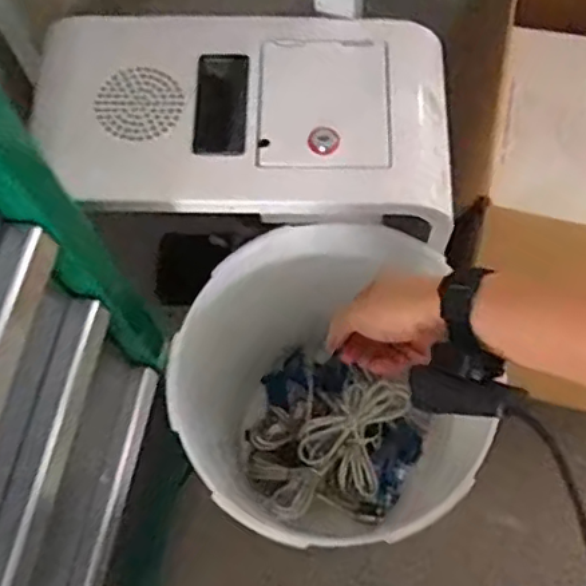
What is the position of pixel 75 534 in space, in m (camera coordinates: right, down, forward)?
(-0.196, 0.218, 0.672)

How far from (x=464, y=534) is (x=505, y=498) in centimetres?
6.8

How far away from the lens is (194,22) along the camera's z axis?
70.8cm

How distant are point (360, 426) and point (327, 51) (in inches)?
16.40

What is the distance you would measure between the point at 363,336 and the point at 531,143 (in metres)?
0.447

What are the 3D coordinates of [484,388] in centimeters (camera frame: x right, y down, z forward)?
(11.8, 5.9, 45.3)

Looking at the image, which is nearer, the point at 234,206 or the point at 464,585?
the point at 234,206

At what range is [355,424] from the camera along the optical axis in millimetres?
863

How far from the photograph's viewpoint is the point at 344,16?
709 mm

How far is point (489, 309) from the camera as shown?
44.2cm

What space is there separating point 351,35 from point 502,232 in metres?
0.252

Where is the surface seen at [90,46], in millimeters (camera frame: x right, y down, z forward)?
(-186, -227, 690)

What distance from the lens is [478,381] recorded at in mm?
455

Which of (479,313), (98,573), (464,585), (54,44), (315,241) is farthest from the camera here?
(464,585)

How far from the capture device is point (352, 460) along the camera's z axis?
870 mm

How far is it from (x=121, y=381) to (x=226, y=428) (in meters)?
0.237

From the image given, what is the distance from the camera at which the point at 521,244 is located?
2.493ft

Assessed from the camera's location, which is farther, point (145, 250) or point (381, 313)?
point (145, 250)

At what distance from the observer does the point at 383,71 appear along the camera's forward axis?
0.700m

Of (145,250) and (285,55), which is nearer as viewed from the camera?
(285,55)

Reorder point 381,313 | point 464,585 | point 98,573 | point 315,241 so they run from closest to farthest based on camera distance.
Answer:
point 381,313
point 98,573
point 315,241
point 464,585

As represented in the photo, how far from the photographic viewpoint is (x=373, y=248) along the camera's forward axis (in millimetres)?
765

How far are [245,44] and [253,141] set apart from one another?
4.36 inches
